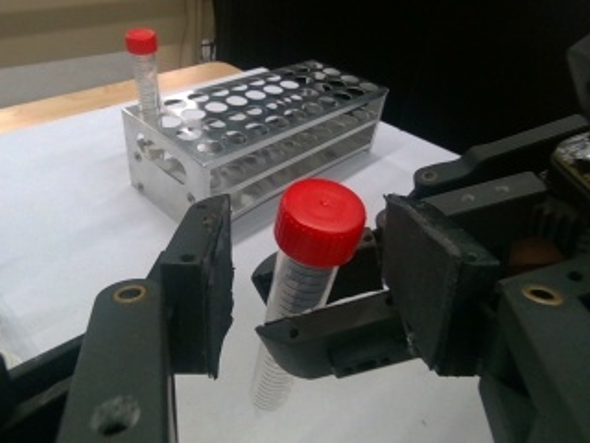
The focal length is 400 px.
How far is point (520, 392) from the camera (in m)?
0.063
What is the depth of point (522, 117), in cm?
92.2
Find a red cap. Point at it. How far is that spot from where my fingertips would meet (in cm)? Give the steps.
Where the fingertips would meet: at (302, 228), depth ≈ 11.2 cm
Red cap: at (319, 218), depth ≈ 9.3 cm
Ahead = object depth - fingertip depth = 9.3 - 11.2 = -1.9 cm
Right of the fingertips ≈ 0.2 cm
Down from the fingertips ≈ -0.3 cm
Straight-line distance = √(ahead² + right² + down²) = √((-1.9)² + 0.2² + (-0.3)²) = 1.9 cm
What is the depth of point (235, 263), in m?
0.301
